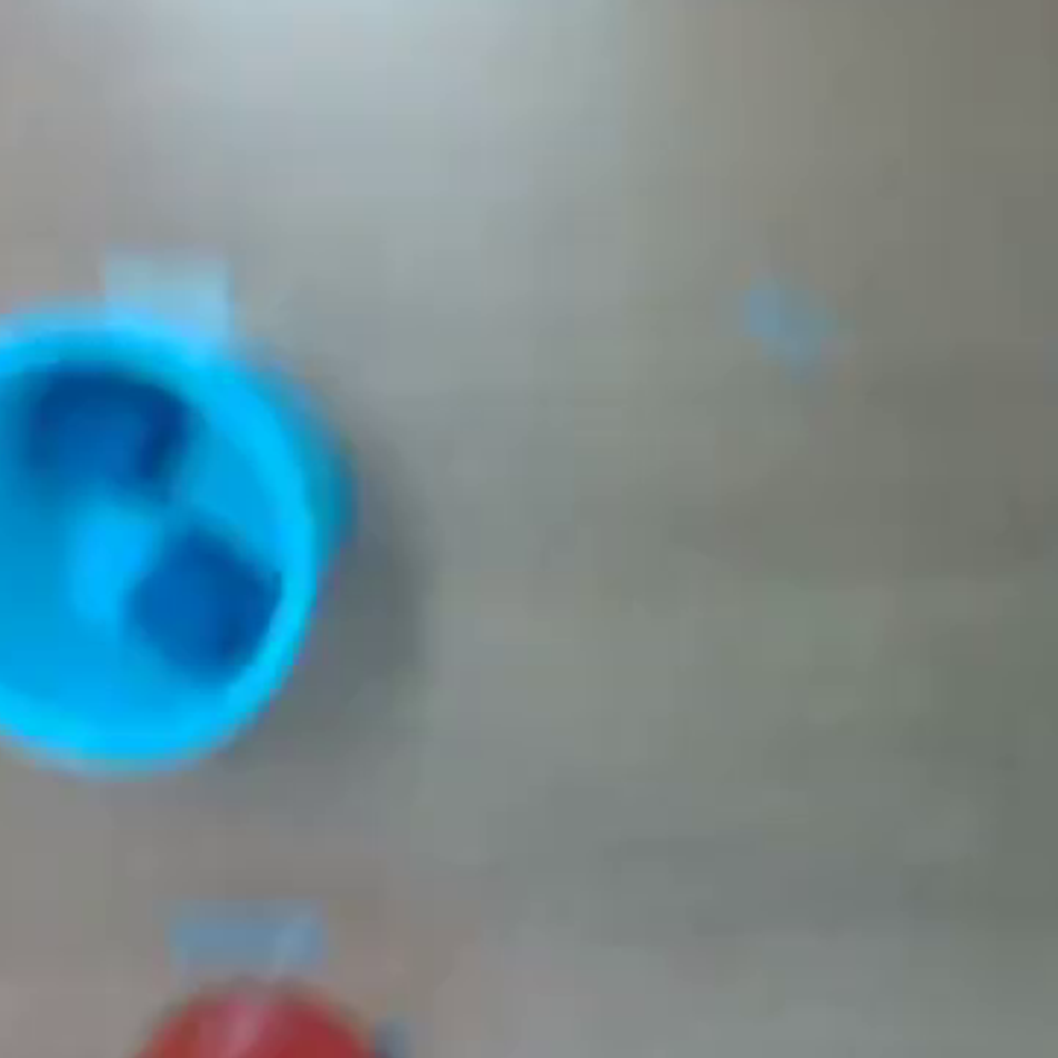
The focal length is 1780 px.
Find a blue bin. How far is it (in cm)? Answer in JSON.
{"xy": [118, 511], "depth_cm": 48.9}
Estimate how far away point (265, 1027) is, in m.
0.52
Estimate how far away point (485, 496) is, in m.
0.49
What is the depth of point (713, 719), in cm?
51.2
